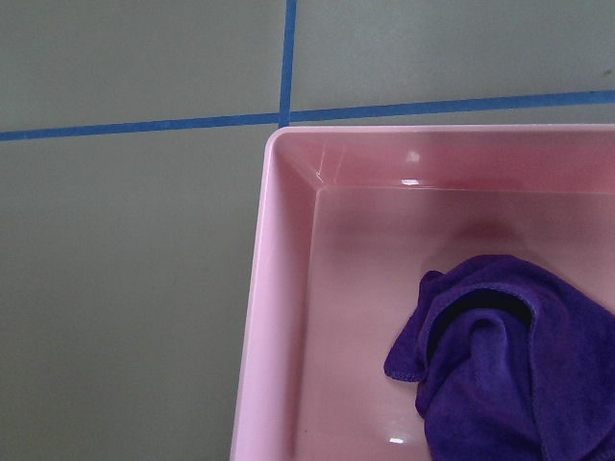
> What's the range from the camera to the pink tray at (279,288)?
12.2 inches.
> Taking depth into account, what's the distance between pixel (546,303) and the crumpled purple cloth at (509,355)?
1.6 inches.
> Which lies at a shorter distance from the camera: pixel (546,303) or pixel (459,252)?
Pixel (546,303).
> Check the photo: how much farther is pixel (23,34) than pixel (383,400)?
6.6 inches.
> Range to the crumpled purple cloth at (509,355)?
10.7 inches.
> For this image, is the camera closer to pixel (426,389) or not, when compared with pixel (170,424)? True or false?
True.
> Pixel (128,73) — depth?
18.0 inches.
